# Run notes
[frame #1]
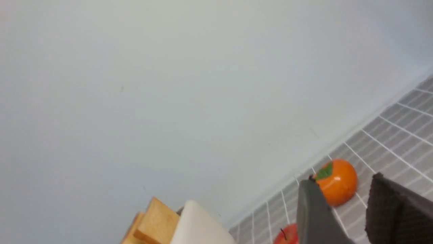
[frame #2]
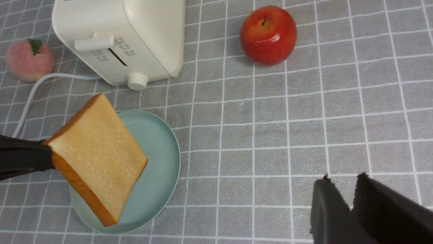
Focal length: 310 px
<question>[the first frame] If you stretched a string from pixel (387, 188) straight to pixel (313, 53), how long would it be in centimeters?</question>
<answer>66.4</answer>
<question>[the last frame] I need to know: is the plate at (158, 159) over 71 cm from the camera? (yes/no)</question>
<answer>No</answer>
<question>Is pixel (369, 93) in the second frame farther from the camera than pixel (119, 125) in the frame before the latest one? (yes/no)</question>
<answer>No</answer>
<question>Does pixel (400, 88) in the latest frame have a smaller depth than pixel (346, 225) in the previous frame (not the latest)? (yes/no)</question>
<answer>Yes</answer>
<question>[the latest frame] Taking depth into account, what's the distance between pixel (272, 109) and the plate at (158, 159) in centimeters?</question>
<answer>18.4</answer>
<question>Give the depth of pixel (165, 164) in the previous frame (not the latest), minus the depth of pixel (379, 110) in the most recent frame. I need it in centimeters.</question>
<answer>42.5</answer>
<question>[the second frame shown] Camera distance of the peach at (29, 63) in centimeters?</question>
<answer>55.1</answer>
